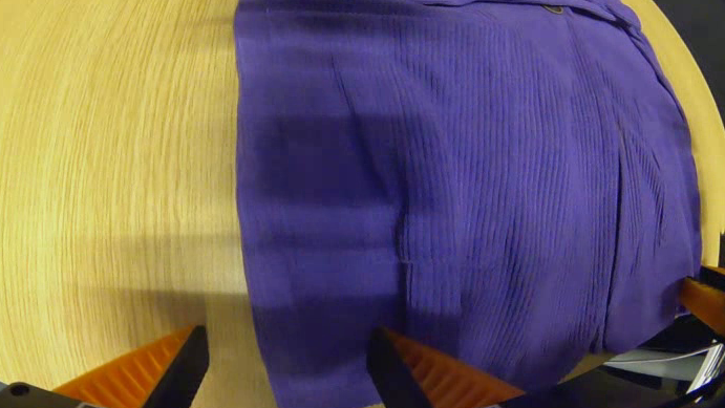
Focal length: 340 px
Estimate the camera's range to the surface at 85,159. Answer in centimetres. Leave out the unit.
13.1
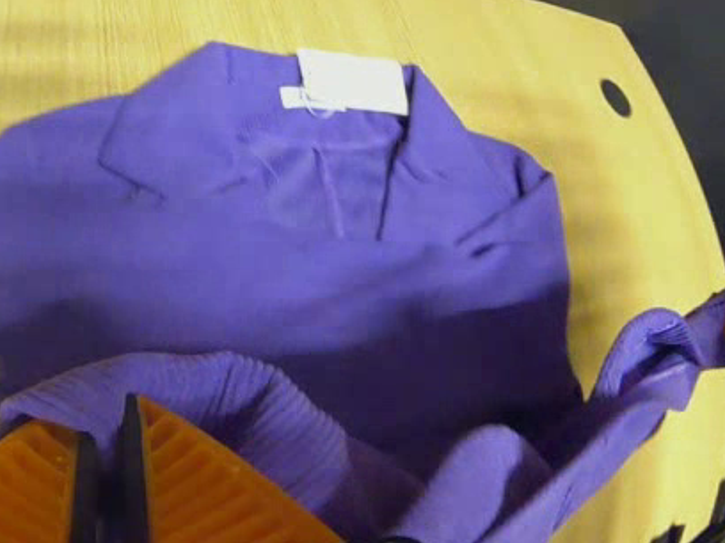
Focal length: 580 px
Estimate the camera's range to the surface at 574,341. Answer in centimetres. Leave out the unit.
51.1
